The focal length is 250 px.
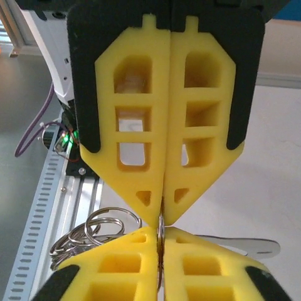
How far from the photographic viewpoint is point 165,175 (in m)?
0.08

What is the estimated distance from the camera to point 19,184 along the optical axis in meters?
0.49

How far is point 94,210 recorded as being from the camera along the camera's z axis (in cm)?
47.3

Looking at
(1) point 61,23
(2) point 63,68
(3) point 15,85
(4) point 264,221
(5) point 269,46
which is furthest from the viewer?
(5) point 269,46

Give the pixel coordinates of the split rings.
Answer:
[93,229]

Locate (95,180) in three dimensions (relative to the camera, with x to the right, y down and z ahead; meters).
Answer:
(-0.113, 0.061, 0.506)

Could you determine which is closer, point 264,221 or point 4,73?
point 264,221

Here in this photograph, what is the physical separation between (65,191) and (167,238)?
17.65 inches

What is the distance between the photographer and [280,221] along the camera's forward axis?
47.8cm

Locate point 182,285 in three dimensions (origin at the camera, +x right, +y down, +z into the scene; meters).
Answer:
(0.007, 0.031, 0.057)

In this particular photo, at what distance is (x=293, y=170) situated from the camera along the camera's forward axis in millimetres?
538

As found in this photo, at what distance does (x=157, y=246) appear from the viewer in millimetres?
79

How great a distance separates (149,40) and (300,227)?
1.760ft

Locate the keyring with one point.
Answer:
[160, 226]

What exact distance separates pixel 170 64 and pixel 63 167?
491mm

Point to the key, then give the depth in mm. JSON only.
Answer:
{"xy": [160, 241], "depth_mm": 82}

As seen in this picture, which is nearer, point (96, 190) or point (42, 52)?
point (42, 52)

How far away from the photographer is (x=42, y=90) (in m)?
0.62

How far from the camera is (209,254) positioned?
7.1 centimetres

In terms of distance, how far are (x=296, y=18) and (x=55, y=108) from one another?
2.118ft
